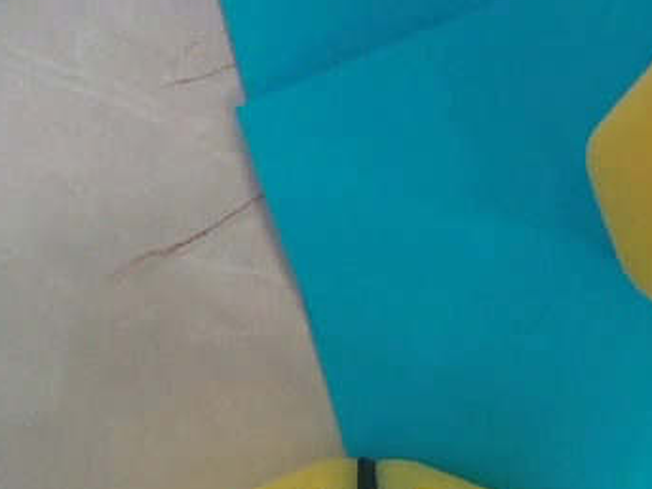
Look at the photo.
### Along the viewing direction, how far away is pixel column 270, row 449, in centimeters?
Around 9.4 cm.

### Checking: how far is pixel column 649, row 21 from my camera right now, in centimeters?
Roughly 10.0 cm.

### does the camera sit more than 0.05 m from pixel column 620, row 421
yes

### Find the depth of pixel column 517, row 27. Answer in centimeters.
9.7 cm from the camera.

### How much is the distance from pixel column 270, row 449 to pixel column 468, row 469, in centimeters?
That's roughly 2.6 cm.

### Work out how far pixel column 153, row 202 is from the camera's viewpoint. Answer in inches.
It's about 3.6 in away.

